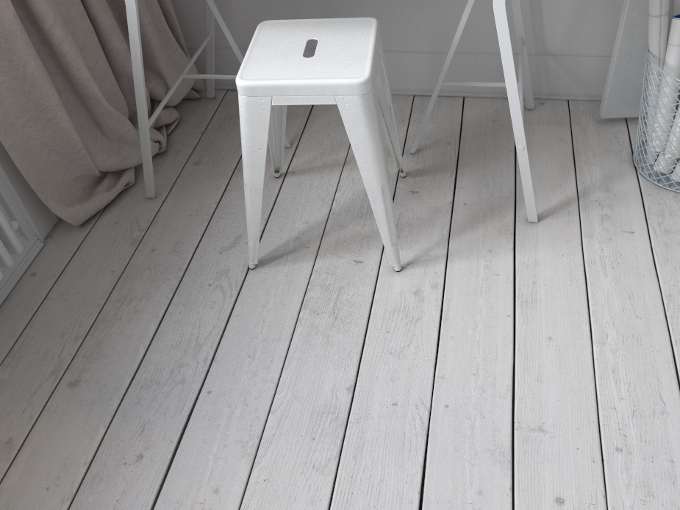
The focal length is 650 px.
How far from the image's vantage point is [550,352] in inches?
58.2

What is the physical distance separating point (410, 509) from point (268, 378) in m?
0.44

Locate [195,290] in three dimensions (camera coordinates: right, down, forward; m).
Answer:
(-0.38, 0.09, 1.71)

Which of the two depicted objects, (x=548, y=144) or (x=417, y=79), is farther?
(x=417, y=79)

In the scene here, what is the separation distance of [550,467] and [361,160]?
76 cm

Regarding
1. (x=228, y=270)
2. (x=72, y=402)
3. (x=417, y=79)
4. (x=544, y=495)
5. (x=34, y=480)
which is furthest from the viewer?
(x=417, y=79)

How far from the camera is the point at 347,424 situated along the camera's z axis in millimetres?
1412

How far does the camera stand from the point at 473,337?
60.1 inches

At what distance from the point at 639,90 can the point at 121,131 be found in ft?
5.15

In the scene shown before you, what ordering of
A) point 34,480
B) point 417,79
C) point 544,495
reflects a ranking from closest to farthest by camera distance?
point 544,495 → point 34,480 → point 417,79

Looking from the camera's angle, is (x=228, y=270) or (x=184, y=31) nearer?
(x=228, y=270)

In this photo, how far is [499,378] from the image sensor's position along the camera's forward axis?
1441mm

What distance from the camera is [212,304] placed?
65.9 inches

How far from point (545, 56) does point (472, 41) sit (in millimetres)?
244

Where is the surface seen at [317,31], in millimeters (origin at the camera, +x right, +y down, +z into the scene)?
(-52, -530, 1544)

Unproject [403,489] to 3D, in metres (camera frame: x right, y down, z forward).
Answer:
(0.13, 0.46, 1.28)

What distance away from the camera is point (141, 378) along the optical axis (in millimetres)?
1528

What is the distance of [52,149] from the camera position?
180 centimetres

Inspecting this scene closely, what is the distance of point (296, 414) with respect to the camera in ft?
4.68

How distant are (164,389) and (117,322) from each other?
0.86ft

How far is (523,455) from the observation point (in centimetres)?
131

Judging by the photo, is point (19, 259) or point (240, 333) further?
point (19, 259)

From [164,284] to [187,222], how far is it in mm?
243
